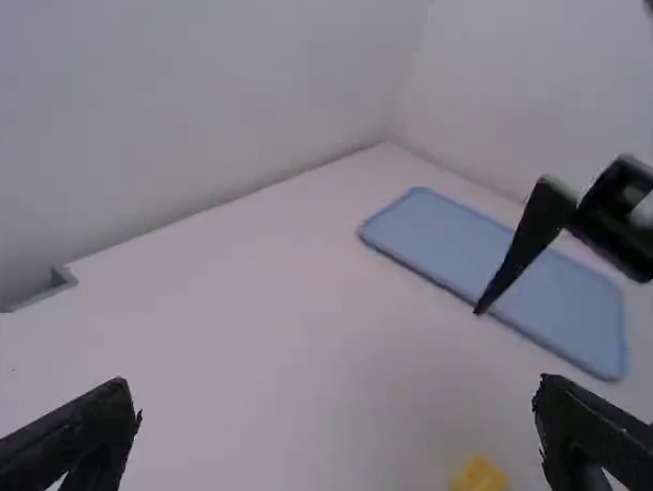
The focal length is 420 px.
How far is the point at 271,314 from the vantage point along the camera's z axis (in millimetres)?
434

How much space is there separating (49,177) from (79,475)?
0.380 meters

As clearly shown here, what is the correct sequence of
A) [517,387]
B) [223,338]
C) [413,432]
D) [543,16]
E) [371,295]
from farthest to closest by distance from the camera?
1. [543,16]
2. [371,295]
3. [517,387]
4. [223,338]
5. [413,432]

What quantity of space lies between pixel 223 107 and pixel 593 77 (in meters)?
0.663

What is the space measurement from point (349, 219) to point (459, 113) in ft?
1.433

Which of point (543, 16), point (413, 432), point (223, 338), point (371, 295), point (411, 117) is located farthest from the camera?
point (411, 117)

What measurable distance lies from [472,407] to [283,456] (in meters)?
0.196

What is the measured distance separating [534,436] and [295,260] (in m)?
0.319

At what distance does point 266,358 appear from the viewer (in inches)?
15.14

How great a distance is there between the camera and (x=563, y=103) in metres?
0.780

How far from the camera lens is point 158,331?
14.88 inches

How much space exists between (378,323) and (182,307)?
0.209 metres

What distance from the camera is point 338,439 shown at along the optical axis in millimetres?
336

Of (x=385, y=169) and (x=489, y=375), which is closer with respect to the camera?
(x=489, y=375)

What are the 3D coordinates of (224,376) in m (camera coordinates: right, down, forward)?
(-0.087, 0.112, 0.357)

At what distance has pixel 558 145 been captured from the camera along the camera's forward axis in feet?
2.663

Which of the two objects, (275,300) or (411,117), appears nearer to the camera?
(275,300)

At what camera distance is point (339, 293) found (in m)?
0.490

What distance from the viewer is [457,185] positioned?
89.6cm

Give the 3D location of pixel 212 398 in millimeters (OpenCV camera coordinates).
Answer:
(-93, 124, 336)

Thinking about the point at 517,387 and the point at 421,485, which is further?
the point at 517,387

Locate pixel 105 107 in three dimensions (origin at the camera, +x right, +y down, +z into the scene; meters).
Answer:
(-0.208, -0.131, 0.394)

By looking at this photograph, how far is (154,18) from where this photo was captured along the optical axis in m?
0.391
